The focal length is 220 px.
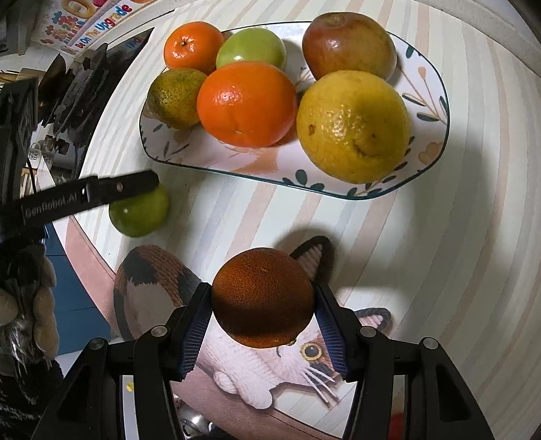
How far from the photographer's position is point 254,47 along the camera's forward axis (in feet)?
0.404

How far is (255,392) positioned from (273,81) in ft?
0.755

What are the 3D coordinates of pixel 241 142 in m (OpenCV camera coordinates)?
(-0.018, -0.049, 0.137)

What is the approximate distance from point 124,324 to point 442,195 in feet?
1.147

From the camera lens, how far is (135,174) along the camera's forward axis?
5.68 inches

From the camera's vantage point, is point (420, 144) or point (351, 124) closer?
point (351, 124)

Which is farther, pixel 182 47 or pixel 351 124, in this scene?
pixel 182 47

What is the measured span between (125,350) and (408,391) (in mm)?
104

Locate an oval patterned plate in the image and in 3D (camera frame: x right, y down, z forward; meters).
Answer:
(427, 104), at (0.109, -0.081, 0.111)

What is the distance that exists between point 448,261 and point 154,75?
39.6cm

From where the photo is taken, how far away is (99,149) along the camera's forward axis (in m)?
0.274

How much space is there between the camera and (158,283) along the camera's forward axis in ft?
0.647

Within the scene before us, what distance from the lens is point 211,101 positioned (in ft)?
0.376

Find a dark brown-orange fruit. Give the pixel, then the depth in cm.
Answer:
(263, 301), 9.1 cm

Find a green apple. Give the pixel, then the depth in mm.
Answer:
[139, 212], 161 mm

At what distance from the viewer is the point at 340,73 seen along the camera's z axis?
0.088m

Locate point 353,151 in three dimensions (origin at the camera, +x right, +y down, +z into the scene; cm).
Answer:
(3.6, -3.0, 9.1)

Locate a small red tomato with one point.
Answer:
[395, 428]

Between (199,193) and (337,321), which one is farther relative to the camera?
(199,193)

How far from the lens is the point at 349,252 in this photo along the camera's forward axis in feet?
0.467

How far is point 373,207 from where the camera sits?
5.49 inches
